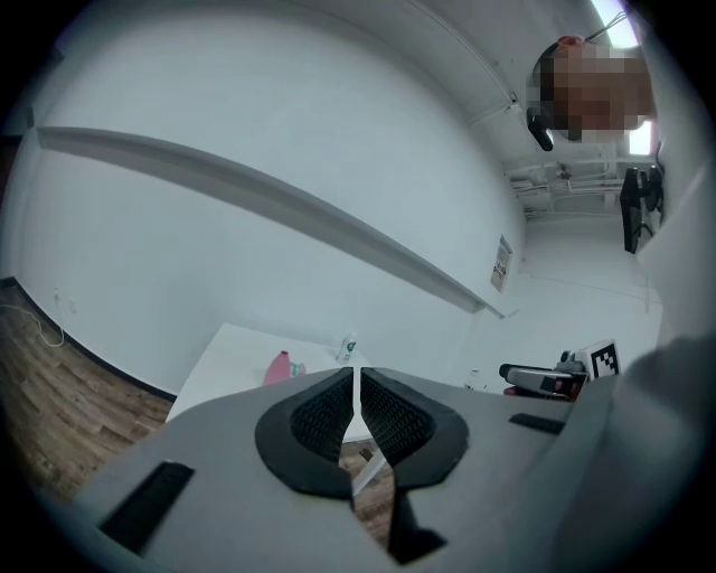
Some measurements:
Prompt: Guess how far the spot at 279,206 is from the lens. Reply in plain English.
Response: I'd say 78.9 centimeters.

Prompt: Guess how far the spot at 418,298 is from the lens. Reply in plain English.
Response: I'd say 128.9 centimeters.

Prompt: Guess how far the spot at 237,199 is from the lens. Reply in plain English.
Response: I'd say 69.6 centimeters.

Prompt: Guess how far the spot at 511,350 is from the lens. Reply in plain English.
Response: I'd say 168.7 centimeters.

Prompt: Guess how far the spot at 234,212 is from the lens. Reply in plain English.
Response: I'd say 70.2 centimeters.

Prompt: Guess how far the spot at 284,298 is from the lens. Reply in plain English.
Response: I'd say 88.4 centimeters.

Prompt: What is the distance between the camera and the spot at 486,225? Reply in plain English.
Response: That's 135.5 centimeters.

